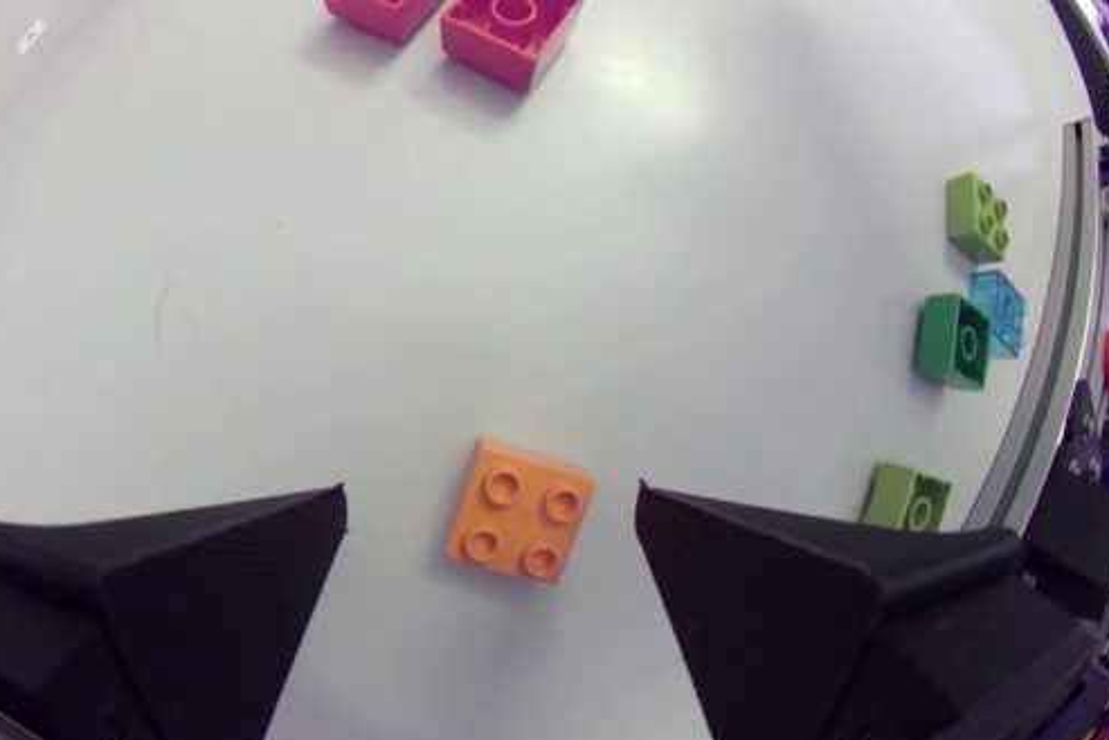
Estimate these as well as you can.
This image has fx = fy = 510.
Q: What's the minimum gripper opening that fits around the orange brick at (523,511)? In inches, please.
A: about 1.3 inches
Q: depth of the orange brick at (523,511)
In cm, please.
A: about 12.7 centimetres
